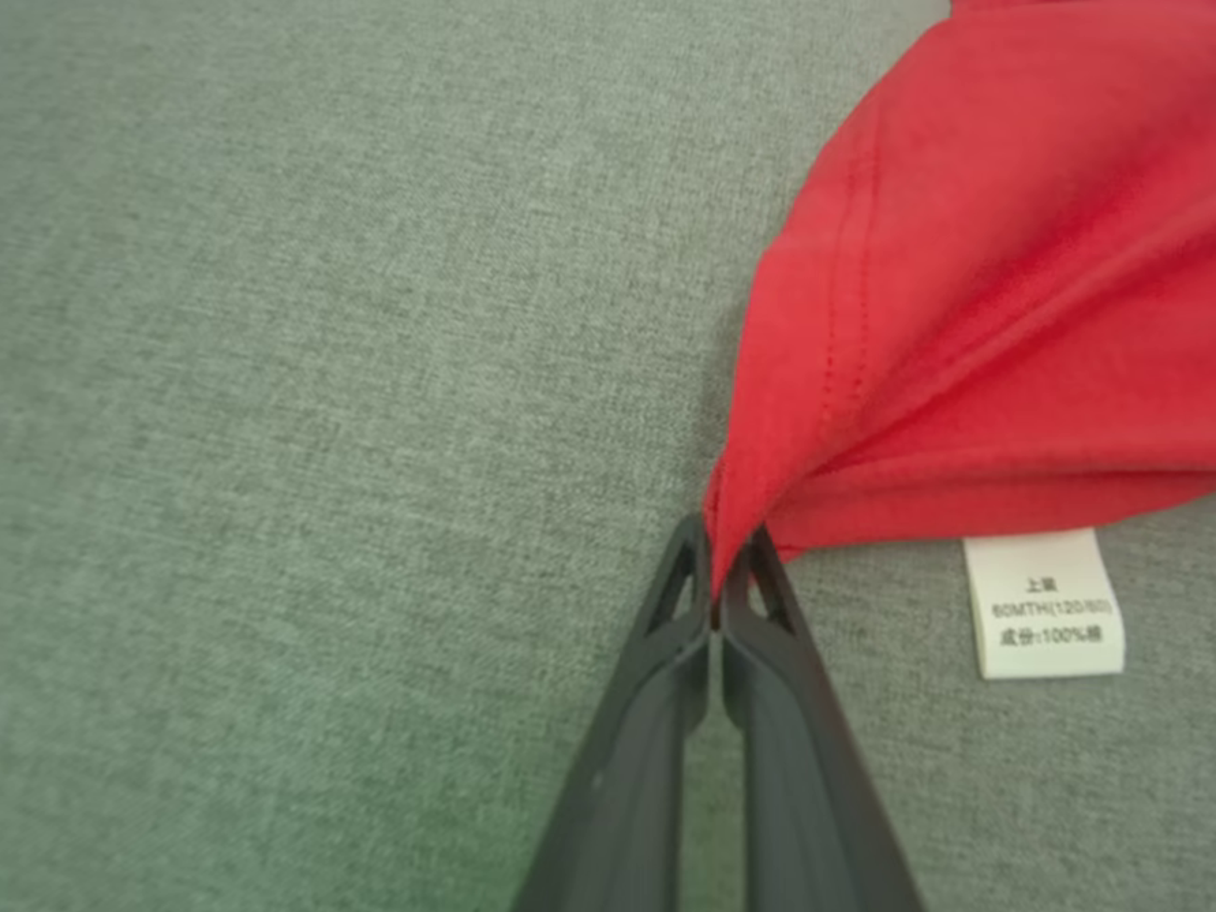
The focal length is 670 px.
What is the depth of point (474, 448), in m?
0.111
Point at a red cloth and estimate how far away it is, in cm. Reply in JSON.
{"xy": [1171, 264], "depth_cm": 13.0}
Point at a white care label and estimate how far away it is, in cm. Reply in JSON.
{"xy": [1050, 628], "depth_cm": 11.0}
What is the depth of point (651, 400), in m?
0.118
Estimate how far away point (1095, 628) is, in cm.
11.0
